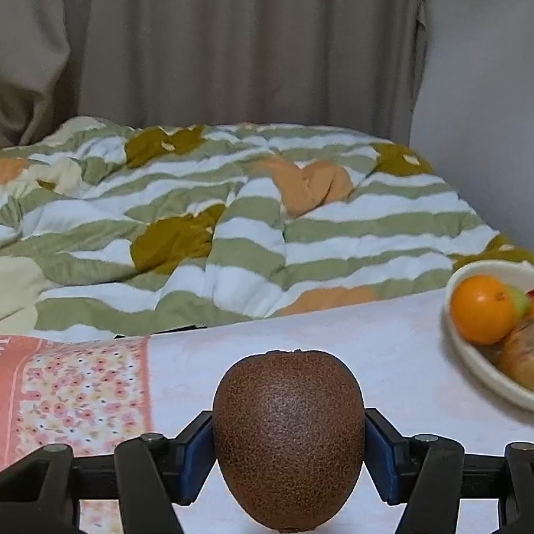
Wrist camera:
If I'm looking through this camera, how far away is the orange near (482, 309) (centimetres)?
32.6 centimetres
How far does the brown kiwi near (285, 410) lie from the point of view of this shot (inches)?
4.9 inches
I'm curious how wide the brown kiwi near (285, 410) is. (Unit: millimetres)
46 millimetres
